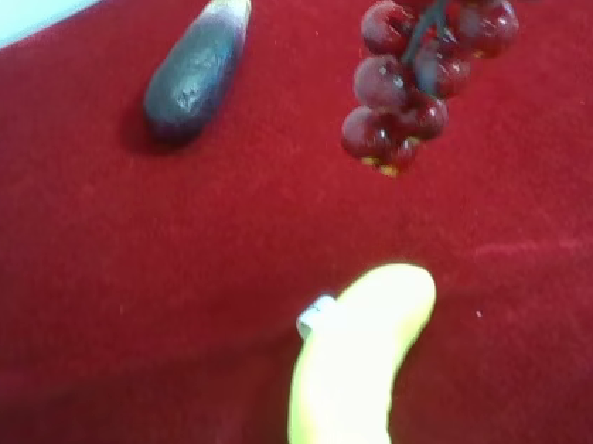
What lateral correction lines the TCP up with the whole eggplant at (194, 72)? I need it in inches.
left by 2.6 inches
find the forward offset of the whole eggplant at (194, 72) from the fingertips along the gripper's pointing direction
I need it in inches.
16.2 inches
